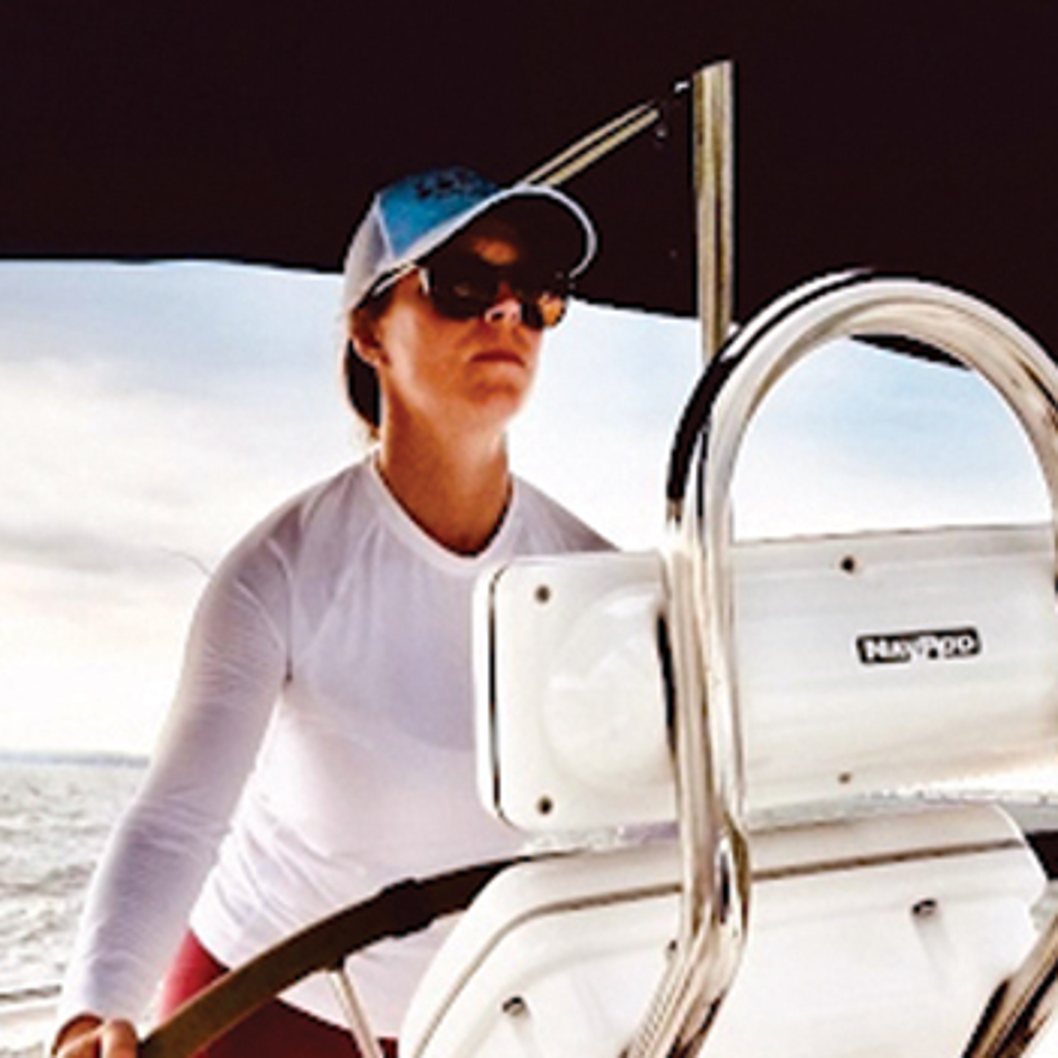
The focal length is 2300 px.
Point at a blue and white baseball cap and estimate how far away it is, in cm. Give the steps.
Pixel: (450, 215)
Edge pixels: (351, 239), (580, 209)
Span in pixels = √((580 − 351)² + (239 − 209)²) = 231 px
Actual span ≈ 19.3 cm
Distance from the camera = focal length × actual span / span in pixels = 2300 × 19.3 / 231 = 192.2 cm
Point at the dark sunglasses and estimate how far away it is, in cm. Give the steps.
Pixel: (489, 290)
Edge pixels: (414, 275), (568, 299)
Span in pixels = √((568 − 414)² + (299 − 275)²) = 156 px
Actual span ≈ 13.1 cm
Distance from the camera = focal length × actual span / span in pixels = 2300 × 13.1 / 156 = 193.1 cm
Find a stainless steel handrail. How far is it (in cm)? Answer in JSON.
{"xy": [724, 749], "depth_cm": 118.3}
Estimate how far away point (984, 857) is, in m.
1.332
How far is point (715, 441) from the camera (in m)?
1.188
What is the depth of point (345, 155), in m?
2.070
